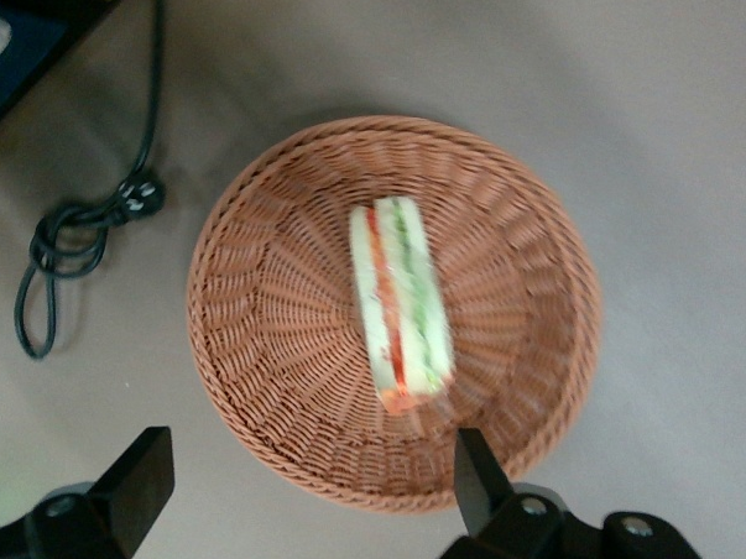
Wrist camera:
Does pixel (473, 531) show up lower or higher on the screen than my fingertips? Lower.
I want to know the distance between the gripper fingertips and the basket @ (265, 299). Approximately 9.7 in.
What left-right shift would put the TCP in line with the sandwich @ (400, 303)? Right: 1.6 in.
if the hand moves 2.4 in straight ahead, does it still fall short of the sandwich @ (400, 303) Yep.
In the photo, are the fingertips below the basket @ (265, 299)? Yep.
